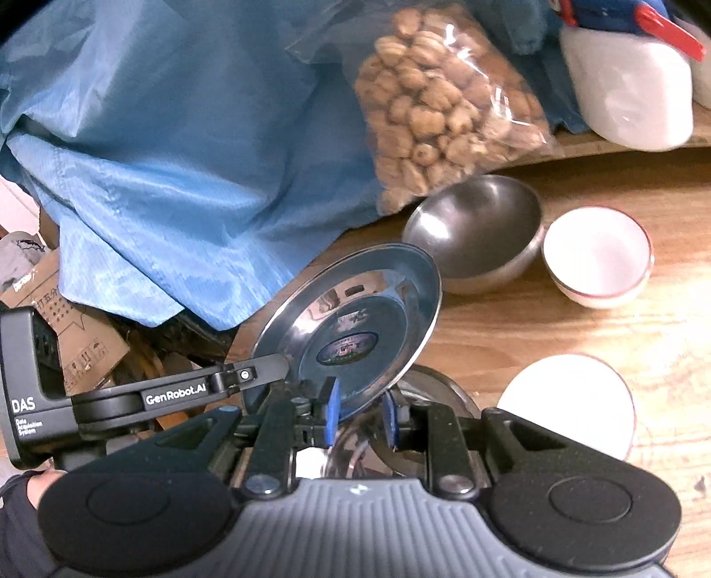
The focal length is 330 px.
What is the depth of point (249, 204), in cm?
39.8
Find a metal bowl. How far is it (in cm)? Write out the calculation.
Pixel: (356, 323)
Endpoints: (311, 384), (409, 245)
Size in the image = √((409 − 311)² + (384 − 245)²) = 170 px
Actual size ≈ 10.1 cm
Depth = focal length × actual size / size in the image = 330 × 10.1 / 170 = 19.6 cm
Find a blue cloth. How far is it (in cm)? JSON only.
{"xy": [193, 163], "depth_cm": 34.7}
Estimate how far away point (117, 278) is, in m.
0.314
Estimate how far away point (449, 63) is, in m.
0.183
